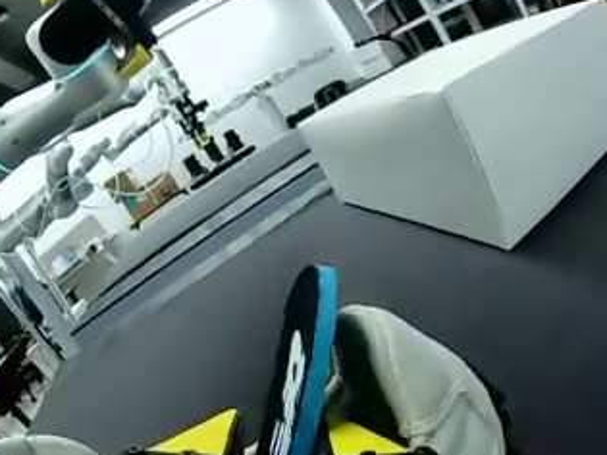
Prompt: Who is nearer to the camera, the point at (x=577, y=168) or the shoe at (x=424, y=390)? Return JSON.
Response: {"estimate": "shoe at (x=424, y=390)"}

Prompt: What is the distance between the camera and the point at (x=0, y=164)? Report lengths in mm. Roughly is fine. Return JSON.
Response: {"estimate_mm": 487}

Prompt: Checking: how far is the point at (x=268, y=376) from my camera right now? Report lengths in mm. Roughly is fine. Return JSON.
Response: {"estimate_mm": 337}

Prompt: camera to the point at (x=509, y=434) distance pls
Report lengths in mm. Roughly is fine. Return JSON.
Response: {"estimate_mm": 170}

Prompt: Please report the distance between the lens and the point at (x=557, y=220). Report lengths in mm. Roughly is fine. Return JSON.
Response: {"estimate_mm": 295}

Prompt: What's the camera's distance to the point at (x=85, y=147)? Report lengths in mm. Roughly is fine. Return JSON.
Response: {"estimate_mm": 4151}

